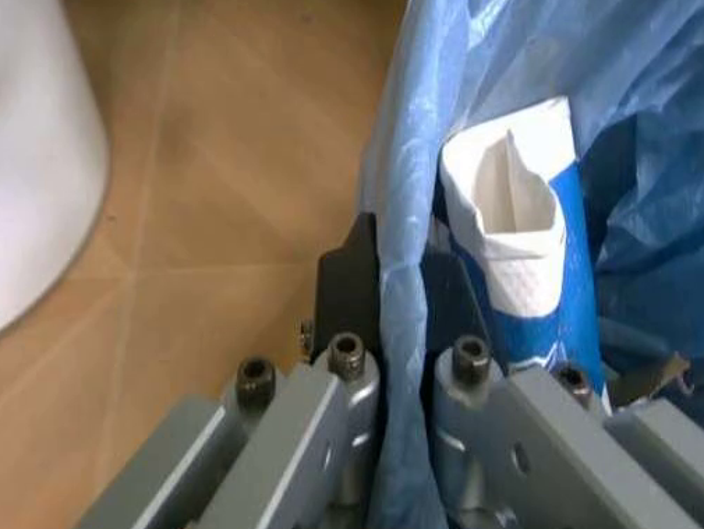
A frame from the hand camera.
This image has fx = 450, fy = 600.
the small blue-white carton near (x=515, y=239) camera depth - 146 mm
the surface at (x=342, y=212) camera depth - 551 mm
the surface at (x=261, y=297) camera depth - 498 mm
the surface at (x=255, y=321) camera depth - 487 mm
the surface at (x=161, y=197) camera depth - 538 mm
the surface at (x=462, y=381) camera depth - 90 mm
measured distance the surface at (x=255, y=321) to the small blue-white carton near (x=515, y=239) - 379 mm
